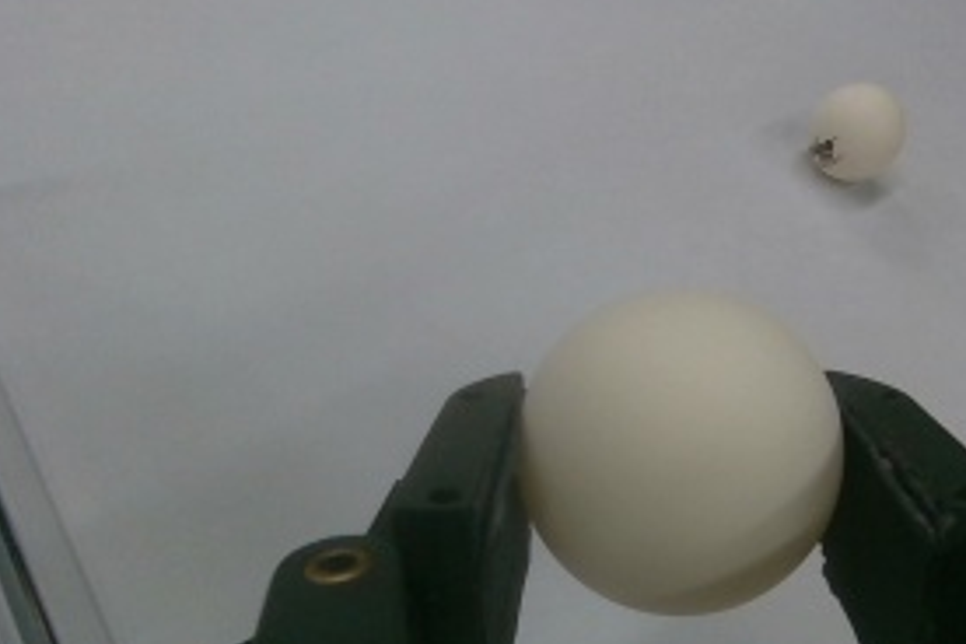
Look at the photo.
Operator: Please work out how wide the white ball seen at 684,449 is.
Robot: 1.3 inches.
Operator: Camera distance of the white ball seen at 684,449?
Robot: 2.7 inches.
